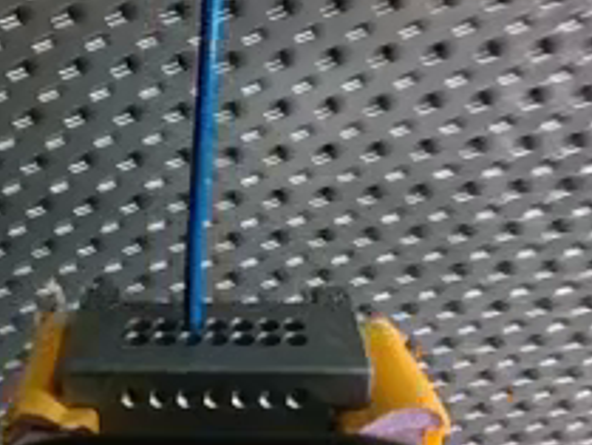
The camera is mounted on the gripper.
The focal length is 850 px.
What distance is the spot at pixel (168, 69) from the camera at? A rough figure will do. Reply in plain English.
Relative to the camera, the spot at pixel (168, 69) sits at a depth of 33 cm.
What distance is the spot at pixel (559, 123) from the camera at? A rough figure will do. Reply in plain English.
Relative to the camera, the spot at pixel (559, 123) sits at a depth of 36 cm.
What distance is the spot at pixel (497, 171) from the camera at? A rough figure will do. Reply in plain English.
Relative to the camera, the spot at pixel (497, 171) sits at a depth of 37 cm.
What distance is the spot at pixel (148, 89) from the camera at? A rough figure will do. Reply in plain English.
Relative to the camera, the spot at pixel (148, 89) sits at a depth of 33 cm.
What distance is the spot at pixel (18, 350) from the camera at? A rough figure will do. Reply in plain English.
Relative to the camera, the spot at pixel (18, 350) sits at a depth of 39 cm.
